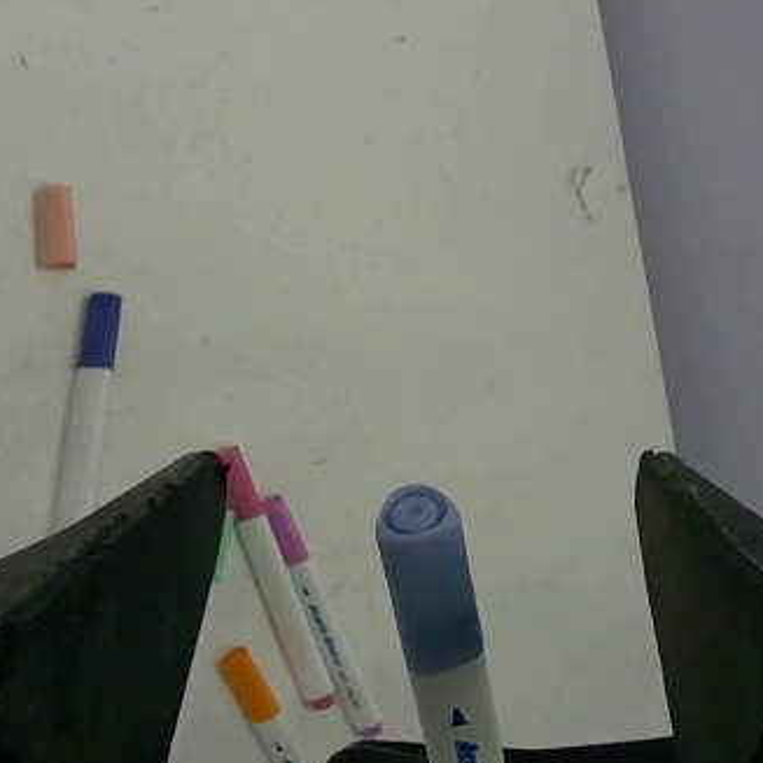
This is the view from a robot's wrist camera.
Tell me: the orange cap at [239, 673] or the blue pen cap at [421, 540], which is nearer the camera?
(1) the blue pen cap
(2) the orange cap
1
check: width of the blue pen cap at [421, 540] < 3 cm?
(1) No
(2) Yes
2
